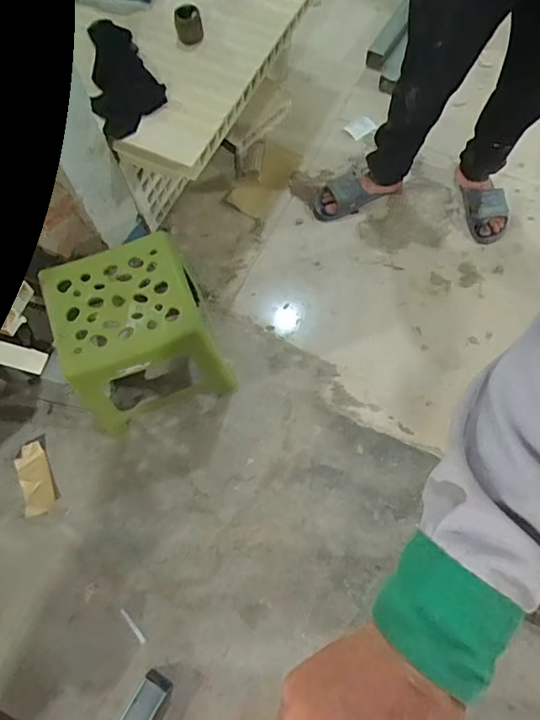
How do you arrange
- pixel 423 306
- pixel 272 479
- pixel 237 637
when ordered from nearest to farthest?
1. pixel 237 637
2. pixel 272 479
3. pixel 423 306

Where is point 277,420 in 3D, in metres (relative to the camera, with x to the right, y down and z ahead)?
(0.016, 0.135, 1.153)

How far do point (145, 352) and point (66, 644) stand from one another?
60.2 centimetres

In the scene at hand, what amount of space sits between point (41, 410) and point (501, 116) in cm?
123.4

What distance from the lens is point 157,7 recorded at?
1.11 metres

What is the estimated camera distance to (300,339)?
3.983 ft

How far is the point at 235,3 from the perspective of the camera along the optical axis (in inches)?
43.48

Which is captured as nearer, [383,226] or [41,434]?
[41,434]

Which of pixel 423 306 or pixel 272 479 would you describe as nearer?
pixel 272 479

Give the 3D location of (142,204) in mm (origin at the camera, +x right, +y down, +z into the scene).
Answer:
(-301, -366, 1210)

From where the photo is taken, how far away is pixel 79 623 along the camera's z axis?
1.02 m

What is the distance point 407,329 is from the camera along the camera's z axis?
1.22m

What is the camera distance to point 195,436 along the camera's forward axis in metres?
1.16

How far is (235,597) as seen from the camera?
1015 millimetres

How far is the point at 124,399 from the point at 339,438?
49.3cm

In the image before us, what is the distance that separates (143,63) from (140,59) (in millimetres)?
11

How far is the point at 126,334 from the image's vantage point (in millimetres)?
922

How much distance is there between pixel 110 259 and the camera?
0.96 m

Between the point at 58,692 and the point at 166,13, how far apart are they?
139.5 centimetres

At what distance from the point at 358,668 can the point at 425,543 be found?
7.3 cm

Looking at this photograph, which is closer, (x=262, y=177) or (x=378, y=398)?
(x=378, y=398)

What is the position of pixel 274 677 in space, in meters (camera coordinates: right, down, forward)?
(0.009, 0.604, 0.974)

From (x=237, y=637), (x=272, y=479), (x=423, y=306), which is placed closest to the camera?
(x=237, y=637)
